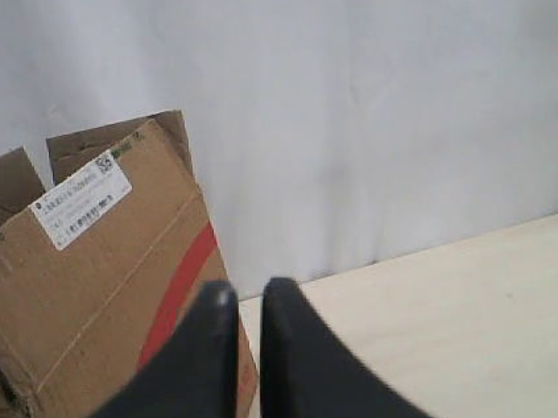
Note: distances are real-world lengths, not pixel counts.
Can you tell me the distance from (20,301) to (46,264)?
32 mm

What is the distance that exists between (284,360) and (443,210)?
2.202 ft

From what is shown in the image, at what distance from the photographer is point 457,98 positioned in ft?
2.263

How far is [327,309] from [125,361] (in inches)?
13.38

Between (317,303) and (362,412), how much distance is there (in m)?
0.628

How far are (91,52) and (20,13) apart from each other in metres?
0.076

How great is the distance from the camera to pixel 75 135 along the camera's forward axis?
54.5cm

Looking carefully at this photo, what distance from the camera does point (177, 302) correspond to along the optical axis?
0.448 m

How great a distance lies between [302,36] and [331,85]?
0.059 metres

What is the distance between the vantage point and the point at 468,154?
28.11 inches

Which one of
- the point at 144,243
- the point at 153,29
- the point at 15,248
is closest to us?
the point at 15,248

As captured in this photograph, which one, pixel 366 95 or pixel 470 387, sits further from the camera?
pixel 366 95

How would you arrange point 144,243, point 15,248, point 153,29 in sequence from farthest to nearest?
point 153,29 → point 144,243 → point 15,248

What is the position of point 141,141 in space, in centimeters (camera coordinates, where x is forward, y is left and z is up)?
(47.2, 10.1, 5.0)

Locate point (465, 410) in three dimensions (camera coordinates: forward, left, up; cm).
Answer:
(48.8, -13.2, -14.4)

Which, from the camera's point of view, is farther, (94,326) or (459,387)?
(459,387)

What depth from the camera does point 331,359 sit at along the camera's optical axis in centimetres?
8.8

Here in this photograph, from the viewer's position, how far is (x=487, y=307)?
608 mm

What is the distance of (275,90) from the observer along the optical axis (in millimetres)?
663

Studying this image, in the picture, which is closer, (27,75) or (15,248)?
(15,248)

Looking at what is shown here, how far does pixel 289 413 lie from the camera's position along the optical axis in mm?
81

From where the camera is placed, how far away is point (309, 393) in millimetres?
79

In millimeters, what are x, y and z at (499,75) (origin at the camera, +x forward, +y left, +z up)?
(686, -225, 137)
